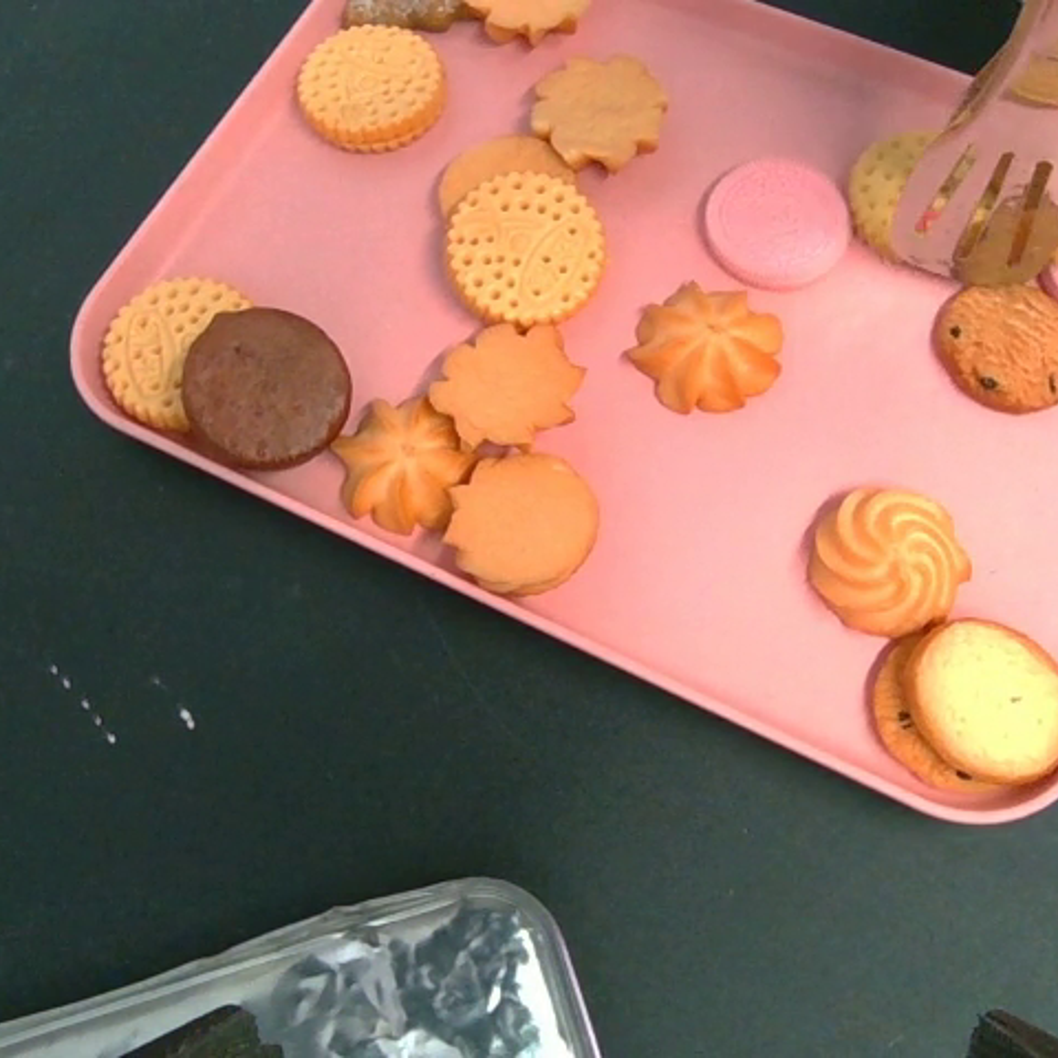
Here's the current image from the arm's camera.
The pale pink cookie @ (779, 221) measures 4.5 centimeters across.
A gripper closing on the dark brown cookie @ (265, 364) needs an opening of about 4.3 centimeters.
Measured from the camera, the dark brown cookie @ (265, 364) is 25.9 centimeters away.
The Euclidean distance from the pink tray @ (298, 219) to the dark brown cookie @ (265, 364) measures 7.0 centimeters.
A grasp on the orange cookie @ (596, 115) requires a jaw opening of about 4.1 centimeters.
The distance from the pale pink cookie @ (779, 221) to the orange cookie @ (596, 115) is 6.6 centimeters.
